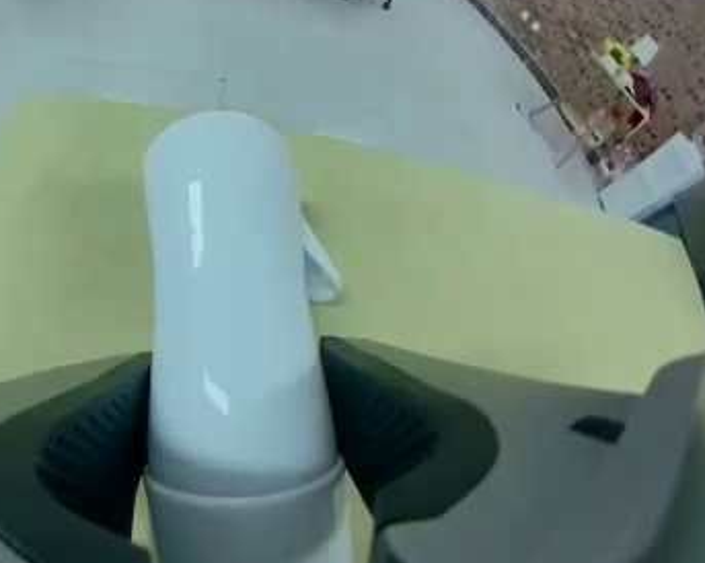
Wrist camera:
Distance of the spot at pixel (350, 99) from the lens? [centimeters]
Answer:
133.1 cm
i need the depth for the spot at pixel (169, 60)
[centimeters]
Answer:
91.6 cm
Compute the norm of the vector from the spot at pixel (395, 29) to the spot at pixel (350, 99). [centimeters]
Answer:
110.3 cm
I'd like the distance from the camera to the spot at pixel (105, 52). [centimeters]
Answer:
77.0 cm
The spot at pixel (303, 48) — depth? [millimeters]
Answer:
1313 mm
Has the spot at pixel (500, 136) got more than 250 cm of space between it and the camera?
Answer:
nope
